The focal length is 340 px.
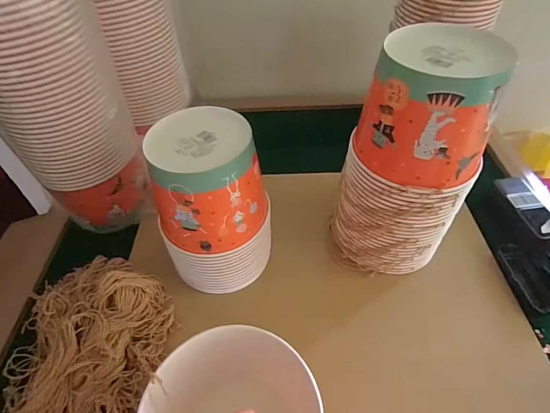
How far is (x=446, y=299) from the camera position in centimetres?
51.6

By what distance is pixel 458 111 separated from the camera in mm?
348

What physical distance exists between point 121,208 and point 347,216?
0.376 metres

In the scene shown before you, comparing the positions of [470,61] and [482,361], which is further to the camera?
[482,361]

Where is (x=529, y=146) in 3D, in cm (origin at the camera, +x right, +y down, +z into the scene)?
(77.9, -18.4, 109.1)

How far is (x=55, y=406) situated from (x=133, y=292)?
5.80 inches

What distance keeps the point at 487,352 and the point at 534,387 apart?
0.186 feet

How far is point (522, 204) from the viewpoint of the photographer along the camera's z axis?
59.1cm

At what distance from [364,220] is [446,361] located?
0.207 meters

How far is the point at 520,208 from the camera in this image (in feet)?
1.927

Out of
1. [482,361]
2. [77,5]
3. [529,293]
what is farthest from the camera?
[529,293]

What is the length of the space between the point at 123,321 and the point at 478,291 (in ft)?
1.666

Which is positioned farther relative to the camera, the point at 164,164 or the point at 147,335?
the point at 147,335

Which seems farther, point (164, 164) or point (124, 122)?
point (124, 122)

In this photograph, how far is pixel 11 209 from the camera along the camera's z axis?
43.27 inches

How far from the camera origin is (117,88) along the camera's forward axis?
0.487 metres

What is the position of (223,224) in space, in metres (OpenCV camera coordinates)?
(-0.064, 0.022, 0.423)

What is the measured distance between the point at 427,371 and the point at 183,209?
0.367 metres

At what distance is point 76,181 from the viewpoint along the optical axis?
504mm

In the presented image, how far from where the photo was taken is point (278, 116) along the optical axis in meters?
0.662

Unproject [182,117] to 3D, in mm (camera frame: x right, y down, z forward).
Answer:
(-120, -115, 438)

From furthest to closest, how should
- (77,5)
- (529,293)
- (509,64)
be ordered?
(529,293) > (77,5) > (509,64)

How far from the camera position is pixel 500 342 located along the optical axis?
1.575 ft
